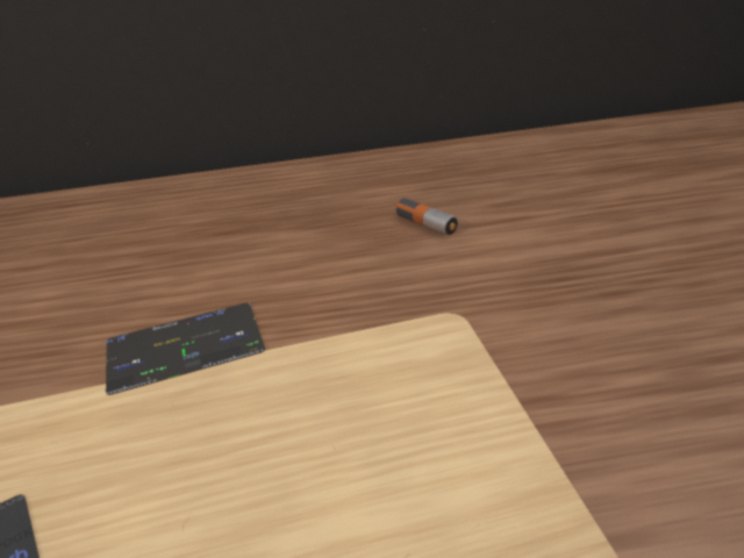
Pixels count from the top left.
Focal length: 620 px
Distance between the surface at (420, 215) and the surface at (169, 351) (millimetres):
199mm
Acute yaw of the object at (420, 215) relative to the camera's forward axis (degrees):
39°
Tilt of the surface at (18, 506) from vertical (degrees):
90°
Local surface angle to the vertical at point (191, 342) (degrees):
90°
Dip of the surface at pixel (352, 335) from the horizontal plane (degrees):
2°
